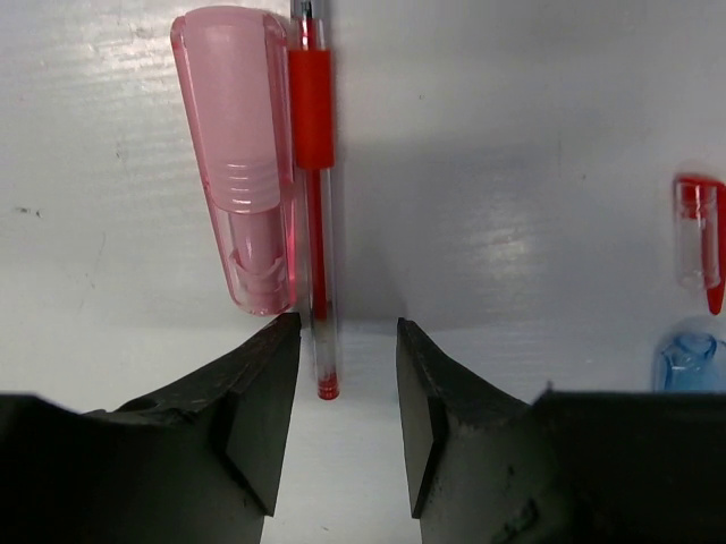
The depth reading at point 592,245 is 13.7 centimeters.
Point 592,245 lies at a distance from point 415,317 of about 6.0 centimeters.
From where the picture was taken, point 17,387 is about 16.8 centimeters away.
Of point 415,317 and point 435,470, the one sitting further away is point 415,317.
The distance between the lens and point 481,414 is 7.0 centimeters.
